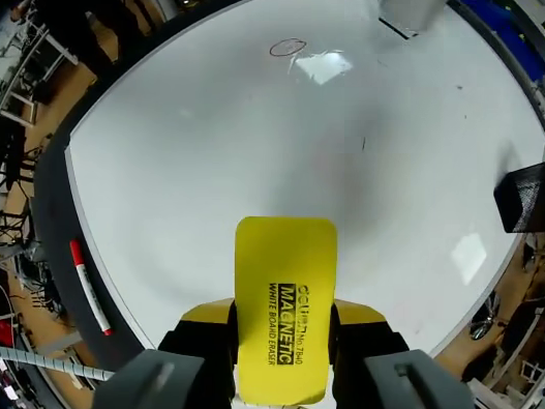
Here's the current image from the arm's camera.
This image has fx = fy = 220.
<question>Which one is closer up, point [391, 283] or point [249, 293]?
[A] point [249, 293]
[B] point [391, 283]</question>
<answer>A</answer>
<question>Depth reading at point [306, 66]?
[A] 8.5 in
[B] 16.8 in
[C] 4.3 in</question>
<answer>A</answer>
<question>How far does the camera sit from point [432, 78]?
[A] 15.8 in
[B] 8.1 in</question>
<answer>B</answer>
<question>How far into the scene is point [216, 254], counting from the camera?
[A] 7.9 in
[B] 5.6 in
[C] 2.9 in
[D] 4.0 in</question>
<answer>A</answer>
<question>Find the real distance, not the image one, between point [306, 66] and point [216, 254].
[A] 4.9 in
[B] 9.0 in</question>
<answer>B</answer>
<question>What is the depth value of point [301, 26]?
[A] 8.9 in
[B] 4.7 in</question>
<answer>A</answer>
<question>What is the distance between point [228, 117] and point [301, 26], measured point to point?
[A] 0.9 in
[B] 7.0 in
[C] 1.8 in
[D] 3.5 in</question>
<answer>B</answer>
